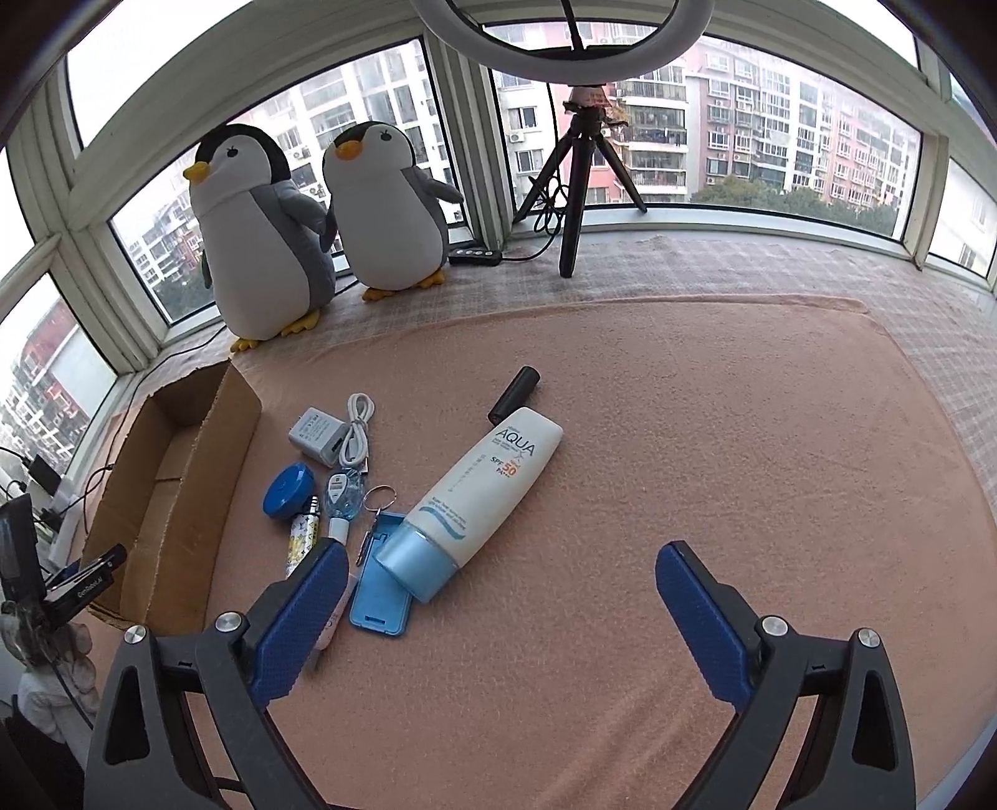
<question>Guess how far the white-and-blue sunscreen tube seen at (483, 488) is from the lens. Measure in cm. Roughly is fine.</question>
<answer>22 centimeters.</answer>
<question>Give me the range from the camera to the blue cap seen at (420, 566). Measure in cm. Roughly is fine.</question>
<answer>19 centimeters.</answer>
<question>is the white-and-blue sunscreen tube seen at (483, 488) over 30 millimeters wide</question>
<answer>Yes.</answer>
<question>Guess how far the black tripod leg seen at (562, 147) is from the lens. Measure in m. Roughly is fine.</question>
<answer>0.34 meters.</answer>
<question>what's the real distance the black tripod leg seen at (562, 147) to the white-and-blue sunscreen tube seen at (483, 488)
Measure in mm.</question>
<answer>383 millimeters.</answer>
